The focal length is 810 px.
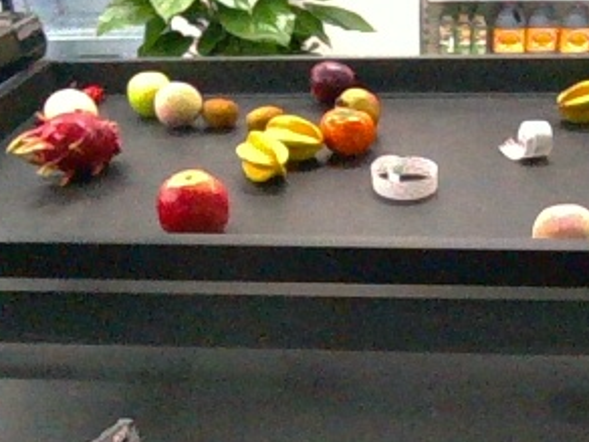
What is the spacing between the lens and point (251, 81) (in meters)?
1.543

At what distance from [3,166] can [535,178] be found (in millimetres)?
817

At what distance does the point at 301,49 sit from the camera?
229.9 centimetres

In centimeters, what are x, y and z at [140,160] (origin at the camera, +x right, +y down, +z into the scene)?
(-23.6, -9.3, 129.2)

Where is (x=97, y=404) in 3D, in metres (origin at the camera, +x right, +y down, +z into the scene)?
(-0.188, 0.178, 0.795)

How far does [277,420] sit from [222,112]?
0.735m

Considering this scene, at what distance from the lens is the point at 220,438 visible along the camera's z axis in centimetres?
74.0

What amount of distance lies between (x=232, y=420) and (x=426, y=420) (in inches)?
7.14

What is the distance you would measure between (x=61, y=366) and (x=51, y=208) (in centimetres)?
37.5

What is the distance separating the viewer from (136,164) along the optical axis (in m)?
1.285

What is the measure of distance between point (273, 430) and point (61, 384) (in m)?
0.231

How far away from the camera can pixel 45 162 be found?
1223mm

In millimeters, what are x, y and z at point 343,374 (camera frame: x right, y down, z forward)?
(51, 155, 804)

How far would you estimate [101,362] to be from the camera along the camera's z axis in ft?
2.805

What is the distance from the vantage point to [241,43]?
7.326ft

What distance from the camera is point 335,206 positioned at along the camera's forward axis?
1.107m

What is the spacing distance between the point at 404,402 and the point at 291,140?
1.850 ft

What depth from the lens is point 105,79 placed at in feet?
5.215
